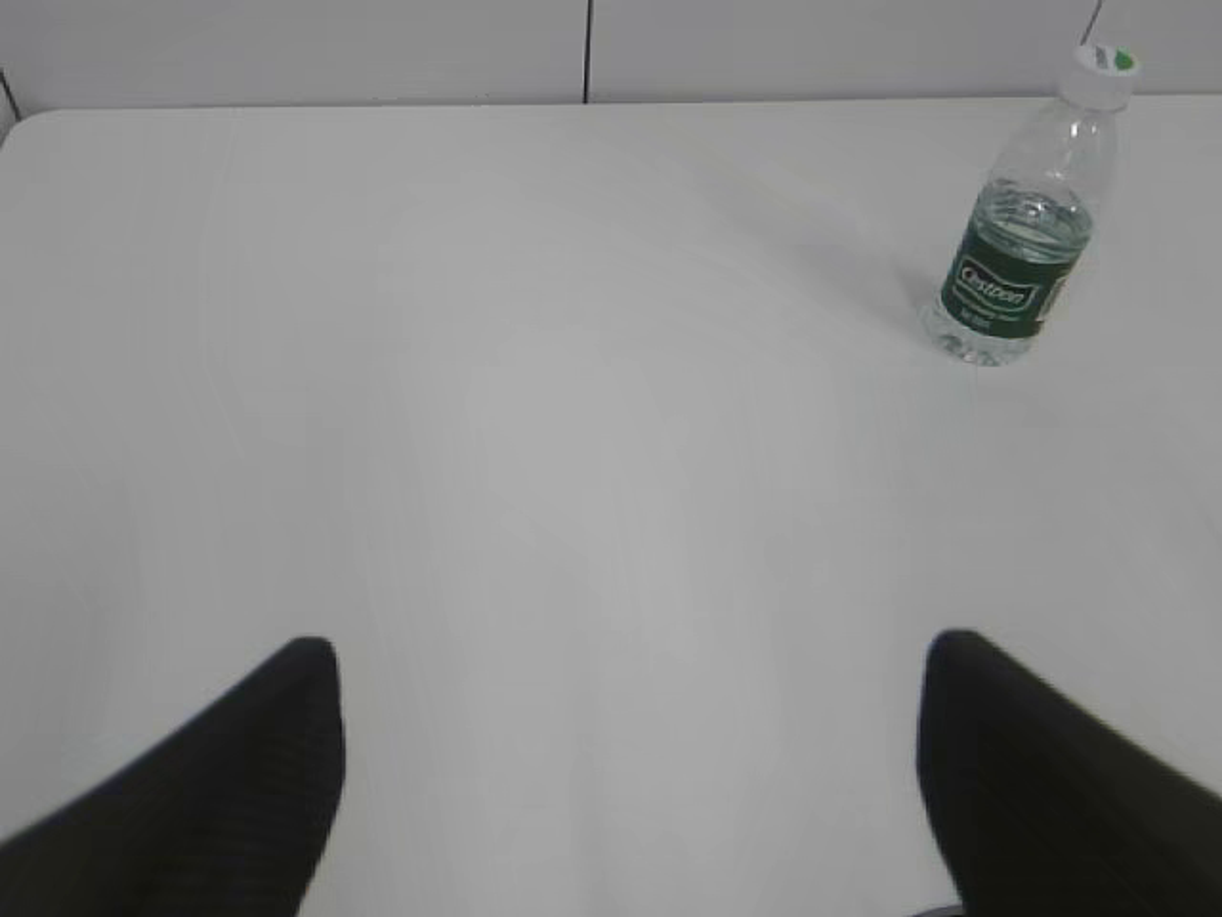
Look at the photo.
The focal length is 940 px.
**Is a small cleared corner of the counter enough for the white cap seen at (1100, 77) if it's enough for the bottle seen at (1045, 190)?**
Yes

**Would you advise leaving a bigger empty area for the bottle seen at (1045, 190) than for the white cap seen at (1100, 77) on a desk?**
Yes

